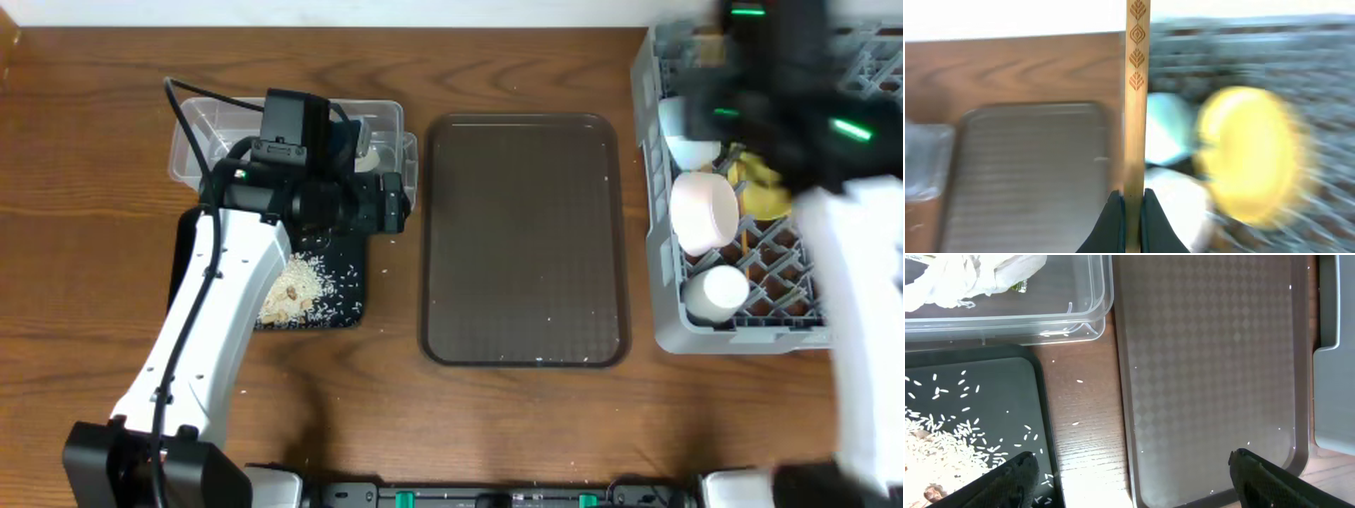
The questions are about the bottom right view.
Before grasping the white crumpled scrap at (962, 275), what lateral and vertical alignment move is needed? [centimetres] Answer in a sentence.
The offset is 13.1 centimetres to the left and 6.9 centimetres up.

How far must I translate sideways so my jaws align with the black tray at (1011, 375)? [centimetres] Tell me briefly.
Approximately 12.1 centimetres to the left.

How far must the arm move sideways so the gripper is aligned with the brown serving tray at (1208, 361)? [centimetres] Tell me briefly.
Maybe 10.1 centimetres to the right.

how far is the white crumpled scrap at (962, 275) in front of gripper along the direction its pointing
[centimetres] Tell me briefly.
12.3 centimetres along the approach axis.

